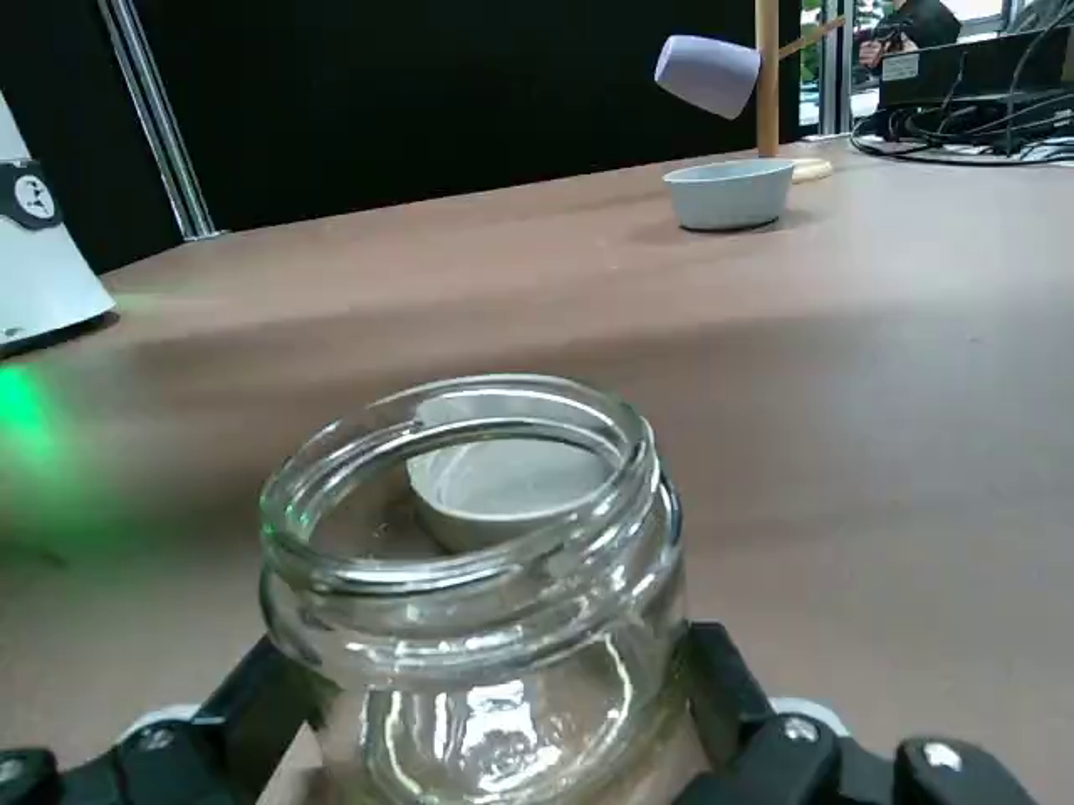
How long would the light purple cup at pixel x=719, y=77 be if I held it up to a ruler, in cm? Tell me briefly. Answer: close to 11.4 cm
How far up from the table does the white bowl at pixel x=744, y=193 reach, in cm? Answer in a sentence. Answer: Its top is 4.7 cm up.
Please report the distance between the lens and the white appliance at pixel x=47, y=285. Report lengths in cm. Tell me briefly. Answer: Roughly 57.2 cm from the viewpoint.
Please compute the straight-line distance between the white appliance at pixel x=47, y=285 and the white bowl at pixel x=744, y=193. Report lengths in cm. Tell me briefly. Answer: Approximately 61.8 cm.
